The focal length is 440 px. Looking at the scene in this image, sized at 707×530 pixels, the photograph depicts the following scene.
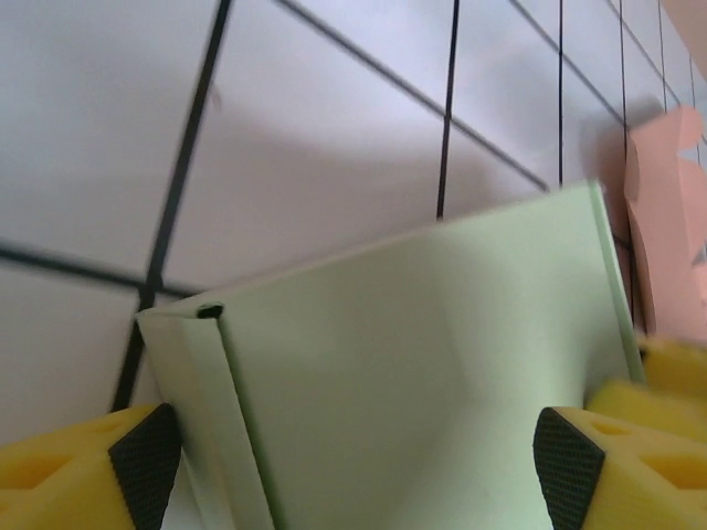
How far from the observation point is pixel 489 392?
11.4 centimetres

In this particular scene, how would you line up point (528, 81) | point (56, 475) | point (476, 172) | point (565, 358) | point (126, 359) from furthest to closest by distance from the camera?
point (528, 81) > point (476, 172) > point (565, 358) > point (126, 359) > point (56, 475)

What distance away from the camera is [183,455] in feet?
0.334

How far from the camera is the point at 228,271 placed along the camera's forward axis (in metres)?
0.118

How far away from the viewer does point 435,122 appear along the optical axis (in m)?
0.183

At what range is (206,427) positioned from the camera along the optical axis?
76mm

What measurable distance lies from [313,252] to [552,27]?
24.0 centimetres

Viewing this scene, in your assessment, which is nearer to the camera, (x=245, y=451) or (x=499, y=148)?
(x=245, y=451)

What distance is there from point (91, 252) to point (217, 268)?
0.030m

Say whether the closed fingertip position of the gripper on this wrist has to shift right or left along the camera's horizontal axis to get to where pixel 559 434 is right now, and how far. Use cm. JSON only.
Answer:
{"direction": "right", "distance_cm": 3.9}

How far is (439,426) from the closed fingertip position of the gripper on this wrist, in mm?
21

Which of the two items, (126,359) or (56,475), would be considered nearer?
(56,475)

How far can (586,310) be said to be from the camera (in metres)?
0.151

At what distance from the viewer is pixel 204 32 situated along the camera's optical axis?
122 millimetres

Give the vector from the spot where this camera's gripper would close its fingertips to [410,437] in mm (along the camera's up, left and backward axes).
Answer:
(-4, -12, -4)

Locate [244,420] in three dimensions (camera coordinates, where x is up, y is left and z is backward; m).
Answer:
(-0.026, 0.018, -0.075)

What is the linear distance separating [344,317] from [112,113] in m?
0.075

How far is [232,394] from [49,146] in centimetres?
7.0

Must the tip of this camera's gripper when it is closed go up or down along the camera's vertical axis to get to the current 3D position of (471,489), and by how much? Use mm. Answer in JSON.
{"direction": "down", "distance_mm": 21}

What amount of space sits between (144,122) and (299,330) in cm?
7.0

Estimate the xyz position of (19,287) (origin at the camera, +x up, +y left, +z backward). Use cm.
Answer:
(-0.4, 6.8, -8.9)

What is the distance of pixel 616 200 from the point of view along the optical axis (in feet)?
0.981

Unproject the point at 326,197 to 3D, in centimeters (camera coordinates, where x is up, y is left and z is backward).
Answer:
(2.3, 0.8, -14.2)

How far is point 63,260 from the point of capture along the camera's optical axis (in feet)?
0.310

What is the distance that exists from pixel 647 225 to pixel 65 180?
354 millimetres

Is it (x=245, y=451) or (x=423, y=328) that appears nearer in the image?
(x=245, y=451)

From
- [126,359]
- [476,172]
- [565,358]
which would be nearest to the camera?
[126,359]
